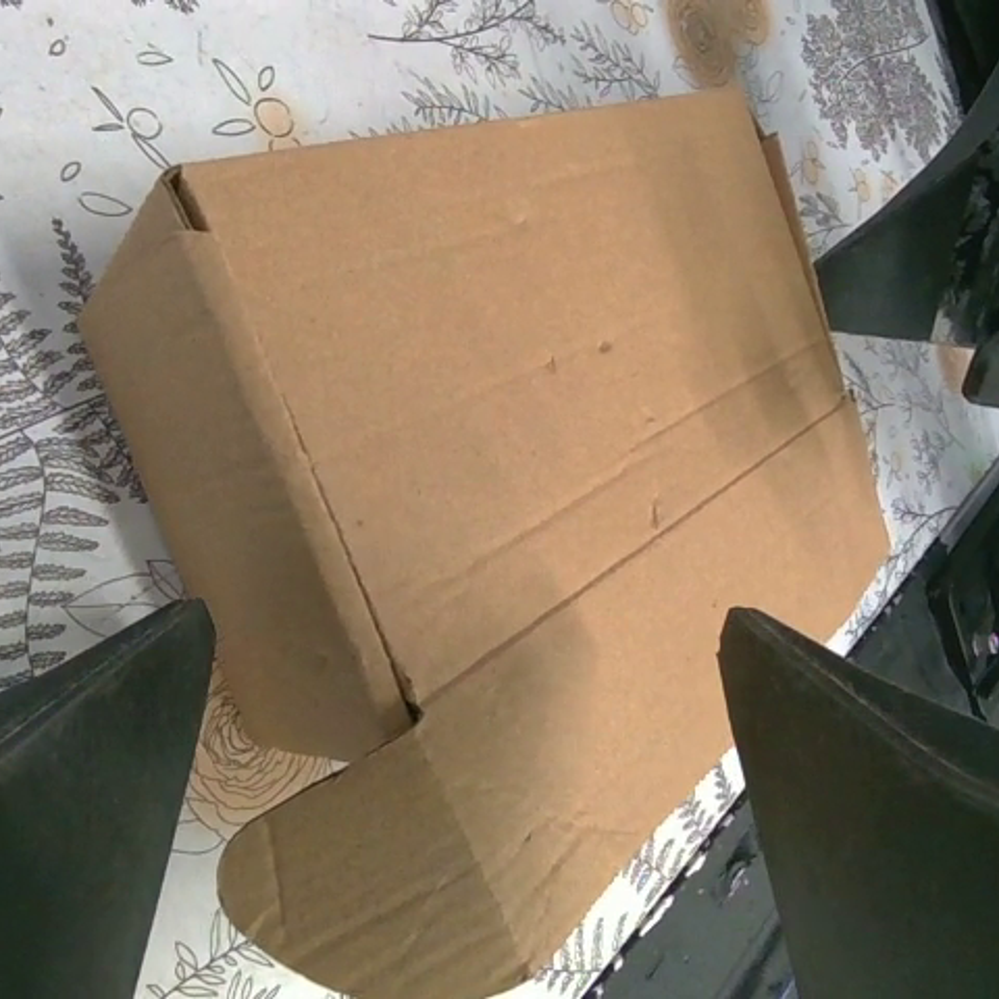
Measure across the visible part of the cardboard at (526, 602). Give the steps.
Actual size: about 14.1 cm
Edges: (412, 137), (598, 895)
Apparent size = sqrt((598 - 412)^2 + (895 - 137)^2) = 780 px
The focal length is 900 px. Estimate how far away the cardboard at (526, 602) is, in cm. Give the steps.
Depth = focal length * actual size / apparent size = 900 * 14.1 / 780 = 16.3 cm
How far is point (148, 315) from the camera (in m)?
0.15
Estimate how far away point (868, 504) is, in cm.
25.4
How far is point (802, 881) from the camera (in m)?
0.11
